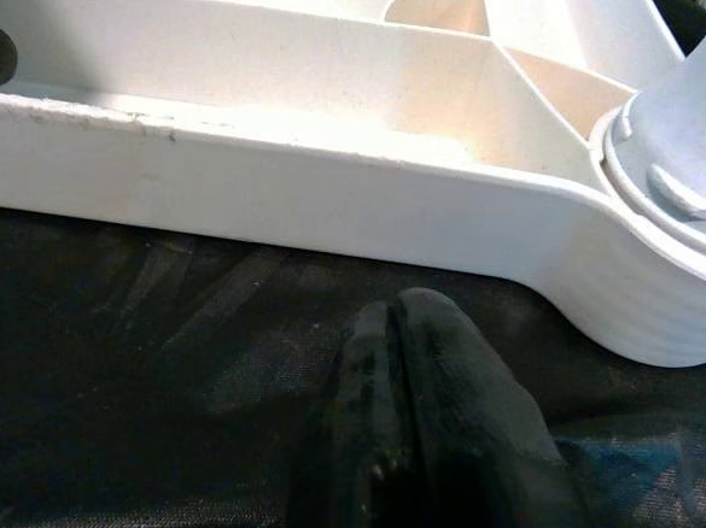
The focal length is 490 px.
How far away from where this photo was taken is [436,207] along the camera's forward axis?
0.398ft

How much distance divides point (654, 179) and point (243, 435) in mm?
103

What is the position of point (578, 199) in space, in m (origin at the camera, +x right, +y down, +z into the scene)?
(0.053, -0.015, 0.114)

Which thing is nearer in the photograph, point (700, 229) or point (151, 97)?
point (700, 229)

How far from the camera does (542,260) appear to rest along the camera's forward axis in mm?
133

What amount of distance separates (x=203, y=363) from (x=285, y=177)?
1.99 inches

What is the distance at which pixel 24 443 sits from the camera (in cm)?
10.1

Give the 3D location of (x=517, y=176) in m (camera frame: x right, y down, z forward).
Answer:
(0.038, -0.020, 0.111)

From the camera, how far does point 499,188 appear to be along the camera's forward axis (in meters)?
0.113

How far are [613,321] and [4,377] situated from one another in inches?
5.53

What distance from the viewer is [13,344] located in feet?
0.387

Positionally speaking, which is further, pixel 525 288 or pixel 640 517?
pixel 525 288

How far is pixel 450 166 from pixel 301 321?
5.7cm

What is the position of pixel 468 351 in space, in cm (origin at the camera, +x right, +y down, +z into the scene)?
(1.6, 1.2, 6.9)

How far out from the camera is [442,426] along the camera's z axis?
59mm

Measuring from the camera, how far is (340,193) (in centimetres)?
12.1

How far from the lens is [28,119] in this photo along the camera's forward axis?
108 millimetres

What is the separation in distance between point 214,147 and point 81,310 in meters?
0.059

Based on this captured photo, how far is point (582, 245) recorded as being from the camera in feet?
0.397

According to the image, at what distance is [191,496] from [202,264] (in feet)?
0.214

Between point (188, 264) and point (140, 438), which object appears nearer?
point (140, 438)
